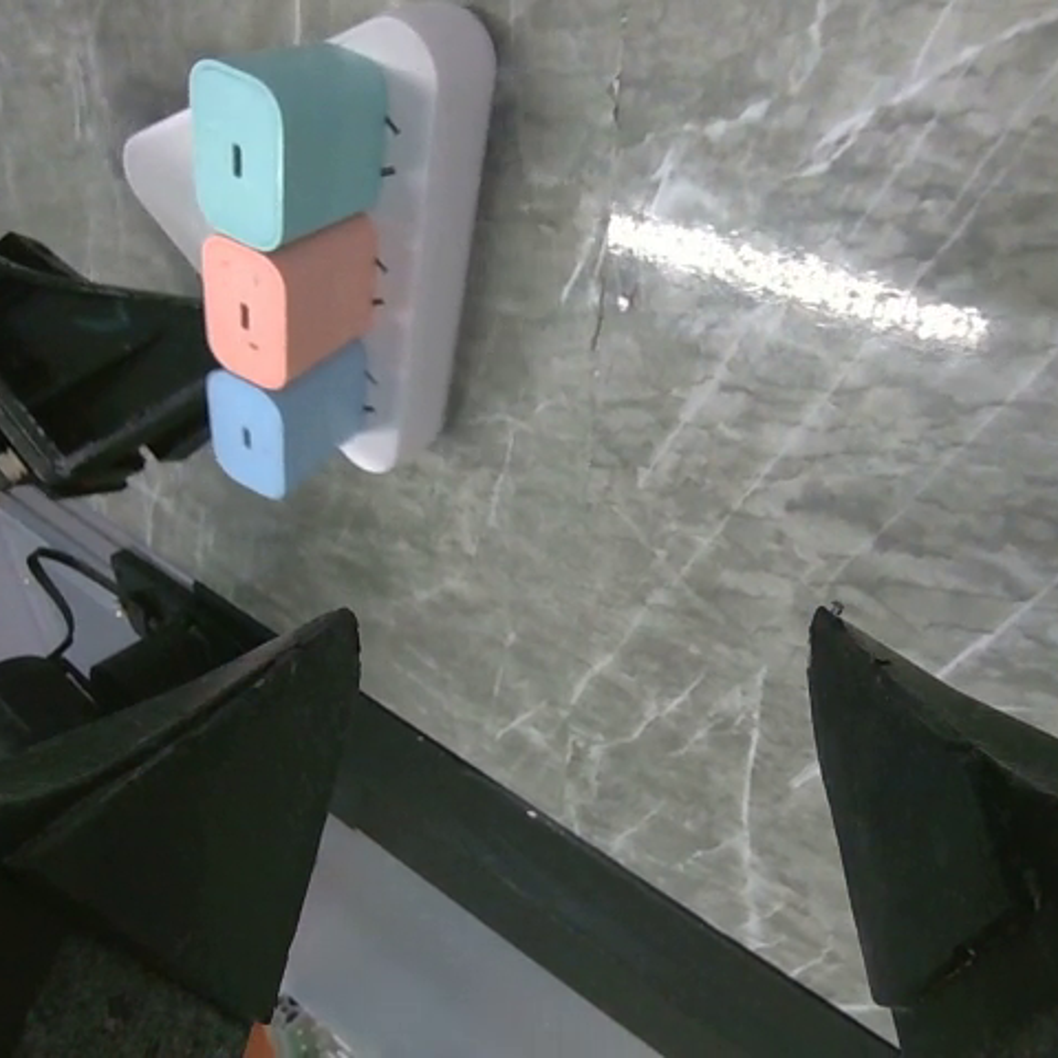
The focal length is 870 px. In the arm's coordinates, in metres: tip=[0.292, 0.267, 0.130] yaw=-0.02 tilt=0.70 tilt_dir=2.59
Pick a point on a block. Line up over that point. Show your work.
Block: at (311, 146)
Spot straight below the gripper: (852, 412)
Offset right in the picture: about -0.117 m
Offset up in the picture: about 0.064 m
Picture right, in the arm's axes = (cos(yaw), sin(yaw)) = (cos(-0.02), sin(-0.02)) = (1.000, -0.020)
Picture up, in the arm's axes = (-sin(yaw), cos(yaw)) = (0.020, 1.000)
Move = offset right * picture right + offset up * picture up = -0.117 * (1.000, -0.020) + 0.064 * (0.020, 1.000) = (-0.116, 0.066) m
New position = tip + move = (0.292, 0.267) + (-0.116, 0.066) = (0.176, 0.333) m
Distance to move = sqrt((-0.116)^2 + 0.066^2) = 0.133 m
Already lined up (within 0.02 m)? 0.133 >= 0.02, so no
